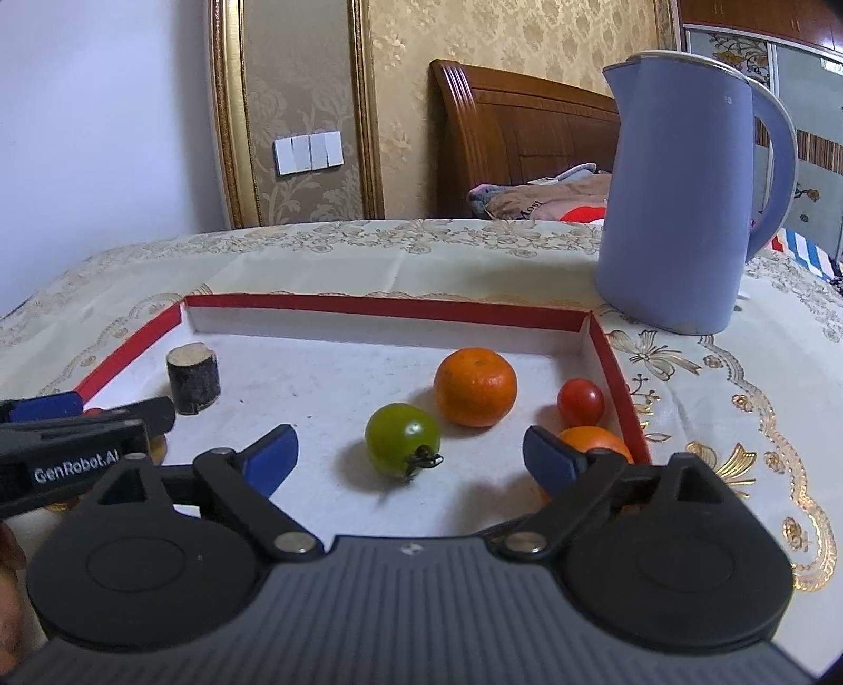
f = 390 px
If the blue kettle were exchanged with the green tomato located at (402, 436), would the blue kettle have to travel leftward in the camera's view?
yes

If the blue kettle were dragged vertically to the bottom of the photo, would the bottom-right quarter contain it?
yes

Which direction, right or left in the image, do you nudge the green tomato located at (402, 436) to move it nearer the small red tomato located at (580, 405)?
right

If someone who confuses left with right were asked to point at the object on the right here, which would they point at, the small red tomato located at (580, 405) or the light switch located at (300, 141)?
the light switch

